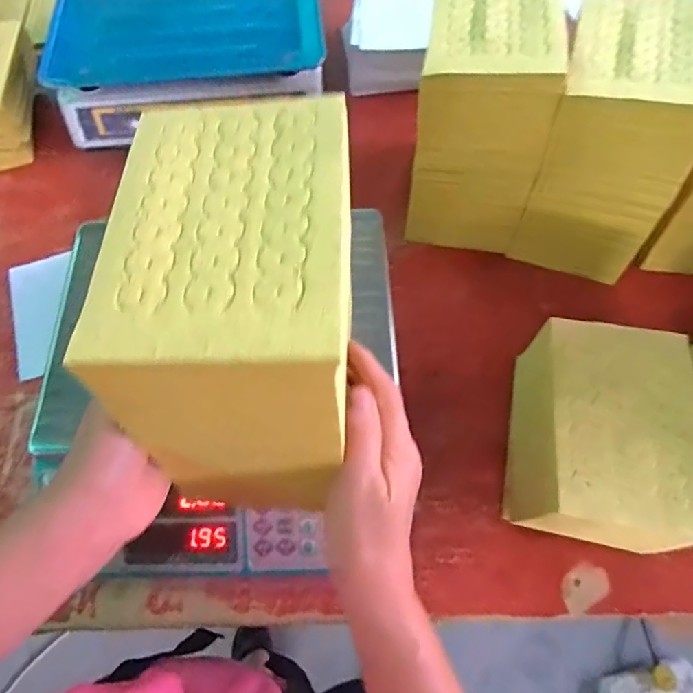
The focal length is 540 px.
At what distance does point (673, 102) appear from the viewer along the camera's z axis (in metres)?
0.424

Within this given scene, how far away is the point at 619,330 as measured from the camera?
0.452 m

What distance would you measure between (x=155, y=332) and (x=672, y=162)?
451 mm

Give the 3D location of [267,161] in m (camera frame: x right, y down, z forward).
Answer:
(-0.041, -0.097, 0.274)

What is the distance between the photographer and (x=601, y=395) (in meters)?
0.435

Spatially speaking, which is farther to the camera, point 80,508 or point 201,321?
point 80,508

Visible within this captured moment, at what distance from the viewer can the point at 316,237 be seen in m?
0.245

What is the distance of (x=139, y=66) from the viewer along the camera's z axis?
629 millimetres

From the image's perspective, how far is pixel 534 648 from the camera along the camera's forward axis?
1232mm

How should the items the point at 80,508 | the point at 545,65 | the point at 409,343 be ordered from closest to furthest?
the point at 80,508
the point at 545,65
the point at 409,343

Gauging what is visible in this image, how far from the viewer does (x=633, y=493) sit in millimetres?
412

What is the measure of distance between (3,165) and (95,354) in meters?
0.601

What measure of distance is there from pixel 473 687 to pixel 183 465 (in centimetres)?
124.0

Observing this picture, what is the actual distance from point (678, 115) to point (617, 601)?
0.396 metres

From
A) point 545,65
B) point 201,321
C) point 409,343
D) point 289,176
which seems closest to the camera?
point 201,321

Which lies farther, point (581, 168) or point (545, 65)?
point (581, 168)

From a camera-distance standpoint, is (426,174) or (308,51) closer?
(426,174)

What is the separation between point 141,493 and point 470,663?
1.240 m

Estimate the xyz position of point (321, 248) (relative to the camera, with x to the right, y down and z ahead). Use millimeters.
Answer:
(-12, -45, 242)

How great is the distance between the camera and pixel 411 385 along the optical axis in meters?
0.561

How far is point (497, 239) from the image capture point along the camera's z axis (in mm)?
588

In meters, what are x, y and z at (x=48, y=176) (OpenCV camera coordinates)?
(-0.382, -0.219, 0.659)

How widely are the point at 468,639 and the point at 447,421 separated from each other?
998mm
